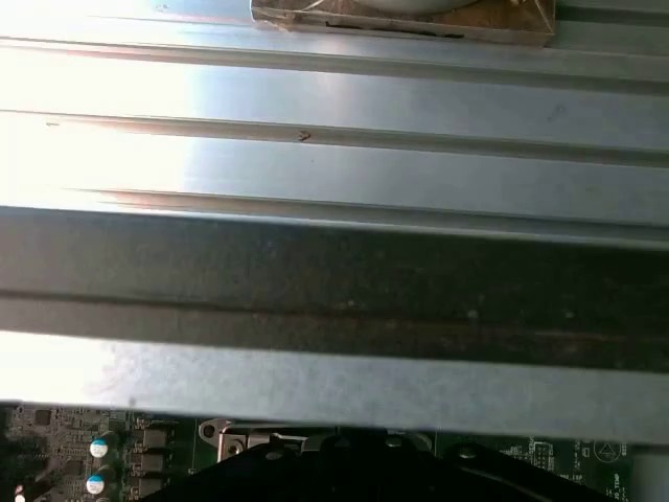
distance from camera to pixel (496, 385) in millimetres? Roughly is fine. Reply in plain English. I'd estimate 39 mm.
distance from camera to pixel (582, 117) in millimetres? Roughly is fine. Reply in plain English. I'd estimate 219 mm.
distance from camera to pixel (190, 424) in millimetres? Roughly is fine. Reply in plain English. I'd estimate 183 mm.
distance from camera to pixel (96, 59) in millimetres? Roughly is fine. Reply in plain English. I'd estimate 220 mm.
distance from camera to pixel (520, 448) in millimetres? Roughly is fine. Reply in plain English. I'd estimate 184 mm.
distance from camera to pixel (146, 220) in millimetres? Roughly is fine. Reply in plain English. I'd estimate 39 mm.
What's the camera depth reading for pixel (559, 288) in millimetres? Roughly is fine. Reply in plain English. Its depth is about 39 mm.
